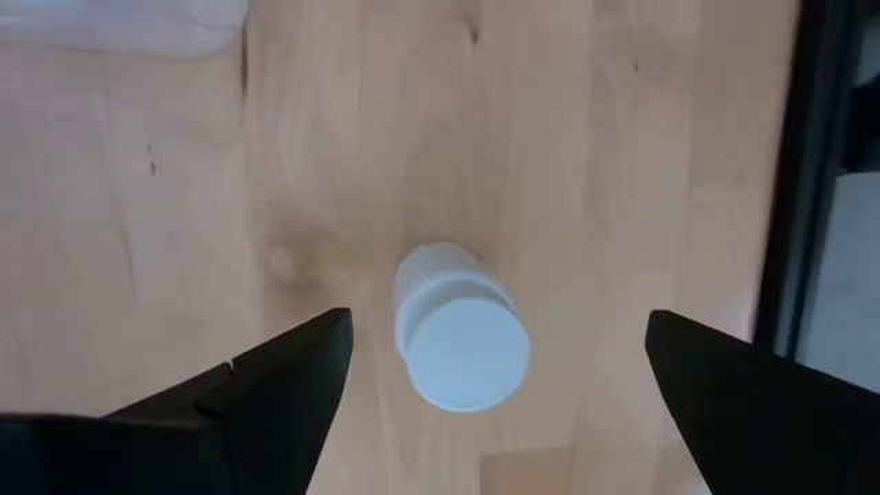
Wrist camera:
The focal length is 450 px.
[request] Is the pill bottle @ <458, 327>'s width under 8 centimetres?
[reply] yes
